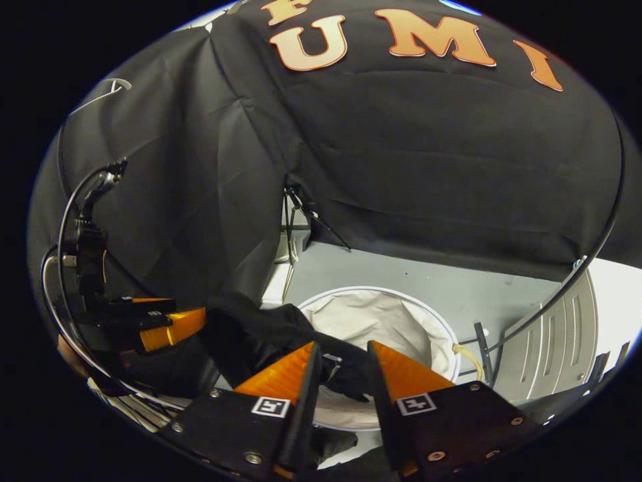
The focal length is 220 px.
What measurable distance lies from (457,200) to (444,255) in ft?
1.10

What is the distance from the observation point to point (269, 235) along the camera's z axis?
1103 mm

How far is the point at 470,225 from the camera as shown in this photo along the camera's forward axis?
2.382 ft

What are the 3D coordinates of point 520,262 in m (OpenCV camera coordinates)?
(0.948, 0.112, 0.684)

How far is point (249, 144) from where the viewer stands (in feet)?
2.62

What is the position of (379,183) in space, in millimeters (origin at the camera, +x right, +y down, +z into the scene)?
(232, -263, 810)

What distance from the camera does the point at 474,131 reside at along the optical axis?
481mm

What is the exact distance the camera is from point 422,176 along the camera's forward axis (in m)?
0.70

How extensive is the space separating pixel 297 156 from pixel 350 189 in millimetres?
281

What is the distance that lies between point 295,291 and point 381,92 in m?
1.13

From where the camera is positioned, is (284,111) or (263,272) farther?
(263,272)

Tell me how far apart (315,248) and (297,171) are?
1.819 ft

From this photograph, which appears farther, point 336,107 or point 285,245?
point 285,245

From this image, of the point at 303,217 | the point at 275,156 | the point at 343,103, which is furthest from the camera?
the point at 303,217

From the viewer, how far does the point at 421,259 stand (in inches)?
38.35

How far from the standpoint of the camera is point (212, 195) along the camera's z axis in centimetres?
91.3

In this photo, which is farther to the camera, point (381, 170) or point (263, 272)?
point (263, 272)

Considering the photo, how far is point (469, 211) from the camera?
0.69m

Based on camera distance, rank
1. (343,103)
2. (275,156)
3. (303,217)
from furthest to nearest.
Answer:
(303,217) → (275,156) → (343,103)

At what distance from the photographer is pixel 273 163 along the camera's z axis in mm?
870

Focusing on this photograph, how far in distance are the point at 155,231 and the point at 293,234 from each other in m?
0.68

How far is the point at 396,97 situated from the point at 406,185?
388 mm

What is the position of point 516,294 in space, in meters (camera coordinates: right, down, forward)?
(0.940, 0.289, 0.679)
